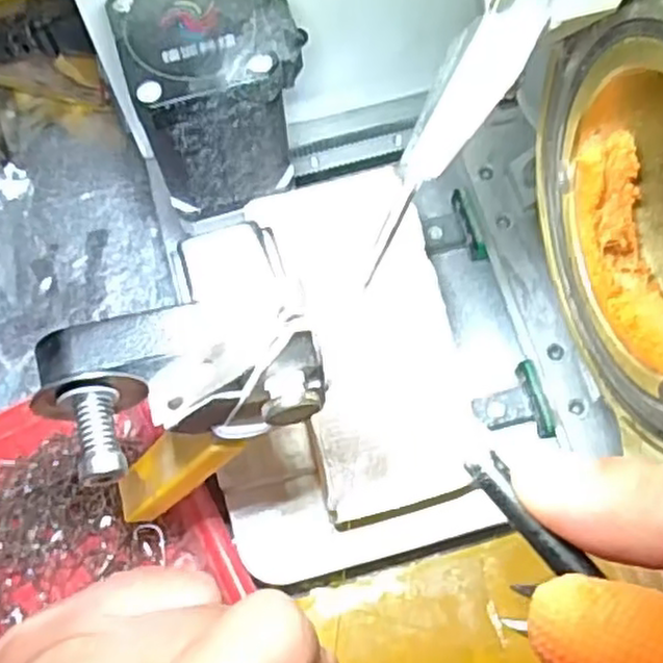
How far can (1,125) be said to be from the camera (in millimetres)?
336

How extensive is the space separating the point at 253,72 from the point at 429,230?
102 mm

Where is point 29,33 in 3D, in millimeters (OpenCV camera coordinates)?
(-113, -109, 292)

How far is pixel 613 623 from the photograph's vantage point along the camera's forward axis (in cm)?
9.3

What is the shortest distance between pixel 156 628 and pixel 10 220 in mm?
211

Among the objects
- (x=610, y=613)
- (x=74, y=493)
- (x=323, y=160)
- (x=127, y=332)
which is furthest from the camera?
(x=323, y=160)

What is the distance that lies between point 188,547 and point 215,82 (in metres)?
0.157

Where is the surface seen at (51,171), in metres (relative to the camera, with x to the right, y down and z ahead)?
(-0.120, -0.067, 0.327)

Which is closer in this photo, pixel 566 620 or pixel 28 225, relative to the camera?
pixel 566 620

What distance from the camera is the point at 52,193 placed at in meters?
0.323

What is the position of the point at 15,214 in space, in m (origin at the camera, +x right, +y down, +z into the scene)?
(-0.133, -0.048, 0.319)

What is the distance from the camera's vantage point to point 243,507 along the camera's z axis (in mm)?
254

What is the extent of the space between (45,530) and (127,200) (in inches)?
5.61

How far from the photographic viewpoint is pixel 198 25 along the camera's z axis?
0.708 ft

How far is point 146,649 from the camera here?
162 mm

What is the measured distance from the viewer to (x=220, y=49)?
21.3 centimetres

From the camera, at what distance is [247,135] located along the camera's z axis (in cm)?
22.9

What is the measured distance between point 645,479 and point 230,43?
0.163m

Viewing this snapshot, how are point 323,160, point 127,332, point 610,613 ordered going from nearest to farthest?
point 610,613
point 127,332
point 323,160

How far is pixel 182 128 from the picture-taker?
0.217 metres

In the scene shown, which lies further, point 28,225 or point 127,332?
point 28,225

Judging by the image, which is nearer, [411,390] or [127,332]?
[127,332]

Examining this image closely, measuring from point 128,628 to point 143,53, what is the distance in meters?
0.152
